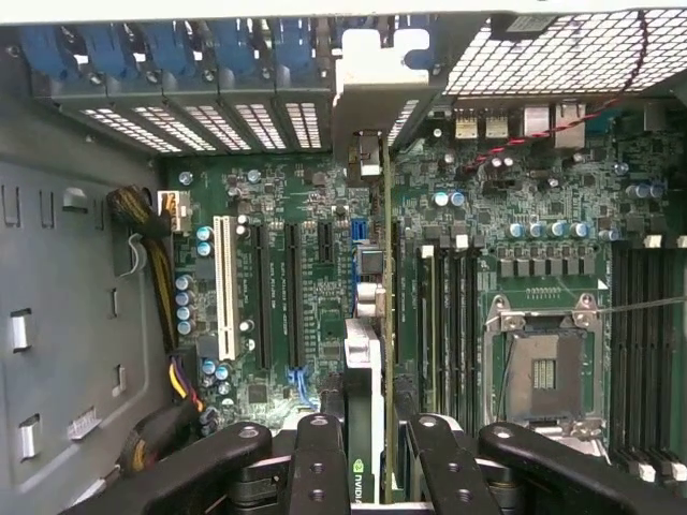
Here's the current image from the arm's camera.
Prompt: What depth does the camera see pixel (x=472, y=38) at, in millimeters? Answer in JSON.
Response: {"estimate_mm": 152}

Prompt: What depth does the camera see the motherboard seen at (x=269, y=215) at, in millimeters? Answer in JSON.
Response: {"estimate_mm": 261}

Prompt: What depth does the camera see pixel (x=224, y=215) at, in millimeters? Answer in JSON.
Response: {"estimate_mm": 260}

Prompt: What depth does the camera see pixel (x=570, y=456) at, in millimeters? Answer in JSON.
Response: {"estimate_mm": 90}

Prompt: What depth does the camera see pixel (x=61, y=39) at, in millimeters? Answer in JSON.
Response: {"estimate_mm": 137}

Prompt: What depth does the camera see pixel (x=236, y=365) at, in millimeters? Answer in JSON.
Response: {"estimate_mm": 263}

